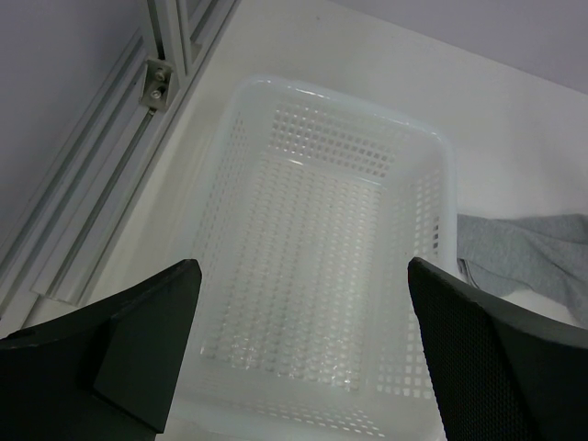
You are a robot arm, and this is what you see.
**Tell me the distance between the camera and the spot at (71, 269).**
34.6cm

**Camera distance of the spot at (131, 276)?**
38.9cm

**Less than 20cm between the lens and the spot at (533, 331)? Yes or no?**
yes

